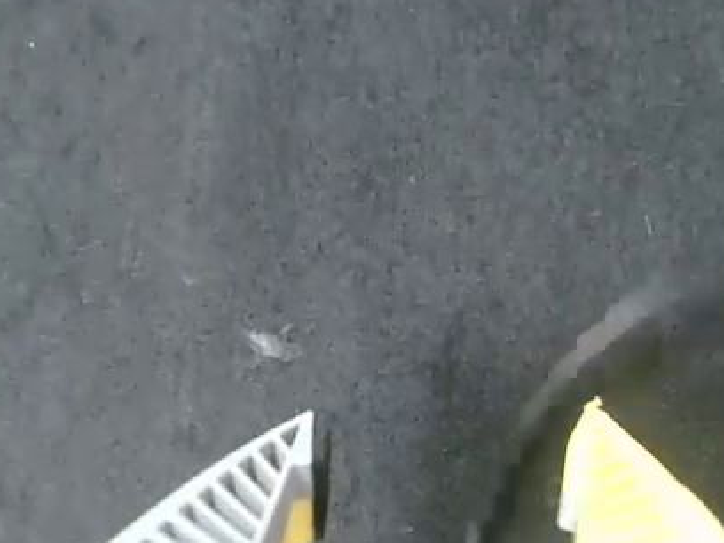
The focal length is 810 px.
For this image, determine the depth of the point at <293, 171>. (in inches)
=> It's 6.5 inches away.
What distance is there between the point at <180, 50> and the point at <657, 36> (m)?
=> Somewhere around 0.096 metres.
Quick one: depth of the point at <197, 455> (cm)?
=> Its depth is about 15.8 centimetres.
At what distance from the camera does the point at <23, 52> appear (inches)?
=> That's 6.9 inches.
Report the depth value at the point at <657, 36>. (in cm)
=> About 15.8 centimetres.
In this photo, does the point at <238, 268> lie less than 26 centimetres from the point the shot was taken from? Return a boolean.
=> true
